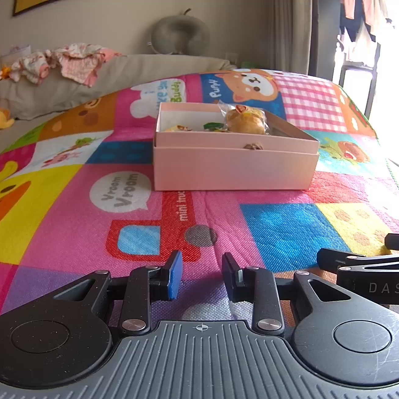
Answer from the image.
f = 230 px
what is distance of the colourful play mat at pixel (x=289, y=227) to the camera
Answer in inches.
8.4 inches
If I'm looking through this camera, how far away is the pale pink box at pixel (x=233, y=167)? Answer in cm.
24.3 centimetres
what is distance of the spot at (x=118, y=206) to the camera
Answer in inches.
8.6 inches
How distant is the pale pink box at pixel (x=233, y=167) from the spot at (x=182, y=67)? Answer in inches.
39.1 inches
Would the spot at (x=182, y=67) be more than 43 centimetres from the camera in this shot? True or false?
True
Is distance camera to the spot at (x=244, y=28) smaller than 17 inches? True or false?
False
